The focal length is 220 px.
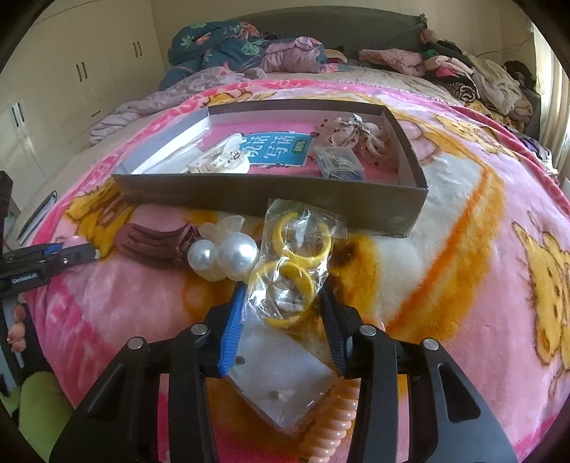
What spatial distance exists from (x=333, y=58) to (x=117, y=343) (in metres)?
1.819

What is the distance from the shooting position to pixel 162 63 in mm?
1846

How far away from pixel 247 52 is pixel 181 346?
4.511 feet

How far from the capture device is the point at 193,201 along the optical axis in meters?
0.175

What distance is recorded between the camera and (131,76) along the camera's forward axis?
59.79 inches

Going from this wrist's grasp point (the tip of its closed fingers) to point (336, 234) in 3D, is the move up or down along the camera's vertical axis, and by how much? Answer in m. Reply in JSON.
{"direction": "up", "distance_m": 0.036}

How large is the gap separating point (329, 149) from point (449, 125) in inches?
14.34

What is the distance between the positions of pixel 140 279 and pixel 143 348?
0.102 m

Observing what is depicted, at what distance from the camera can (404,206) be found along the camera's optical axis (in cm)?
12.5

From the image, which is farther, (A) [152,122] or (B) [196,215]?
(A) [152,122]

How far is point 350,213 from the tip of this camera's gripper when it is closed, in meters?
0.068

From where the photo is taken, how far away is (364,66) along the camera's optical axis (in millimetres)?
1186

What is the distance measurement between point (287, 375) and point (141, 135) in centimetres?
54.3

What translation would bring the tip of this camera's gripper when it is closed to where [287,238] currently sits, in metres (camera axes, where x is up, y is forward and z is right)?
(0.034, 0.000, 0.002)

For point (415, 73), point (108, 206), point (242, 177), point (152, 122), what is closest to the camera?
point (242, 177)

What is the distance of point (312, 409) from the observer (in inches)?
3.20

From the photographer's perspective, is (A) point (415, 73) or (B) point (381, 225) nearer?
(B) point (381, 225)

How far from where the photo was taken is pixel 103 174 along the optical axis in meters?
0.314

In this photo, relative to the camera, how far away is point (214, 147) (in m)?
0.204

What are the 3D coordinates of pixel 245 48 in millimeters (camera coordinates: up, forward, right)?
(1055, 898, -213)

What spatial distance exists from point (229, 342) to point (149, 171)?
218 mm

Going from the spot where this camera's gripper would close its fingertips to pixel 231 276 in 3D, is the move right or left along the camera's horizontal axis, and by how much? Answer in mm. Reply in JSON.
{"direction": "left", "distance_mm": 30}

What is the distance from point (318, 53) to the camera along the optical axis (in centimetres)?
84.5

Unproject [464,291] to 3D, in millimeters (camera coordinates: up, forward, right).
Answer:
(-38, 104, 119)

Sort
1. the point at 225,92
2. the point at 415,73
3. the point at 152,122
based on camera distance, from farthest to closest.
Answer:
the point at 415,73 → the point at 225,92 → the point at 152,122

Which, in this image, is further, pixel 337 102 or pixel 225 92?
pixel 225 92

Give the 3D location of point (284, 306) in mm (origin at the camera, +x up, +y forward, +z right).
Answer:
(-37, 108, 1)
